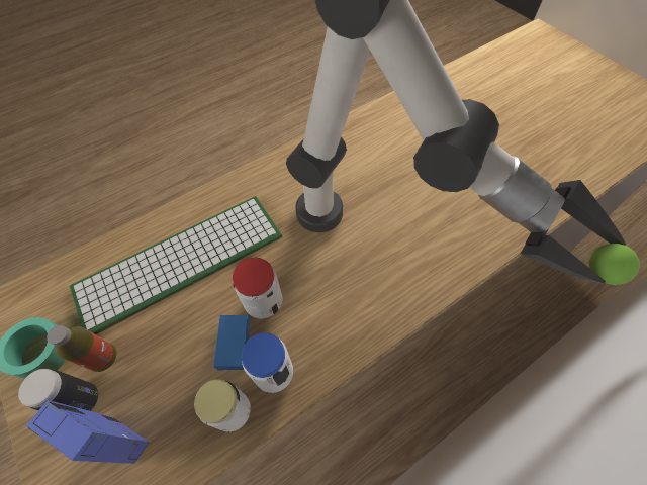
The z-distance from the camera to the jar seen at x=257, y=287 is 67.2 centimetres.
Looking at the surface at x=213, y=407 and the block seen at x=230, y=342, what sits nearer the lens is the surface at x=213, y=407.
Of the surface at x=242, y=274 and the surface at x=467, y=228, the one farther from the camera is the surface at x=467, y=228.
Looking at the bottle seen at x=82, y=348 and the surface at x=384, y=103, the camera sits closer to the bottle seen at x=82, y=348.
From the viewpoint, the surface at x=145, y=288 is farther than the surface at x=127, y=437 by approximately 19.2 centimetres.
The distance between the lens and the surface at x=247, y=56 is 265.1 centimetres.
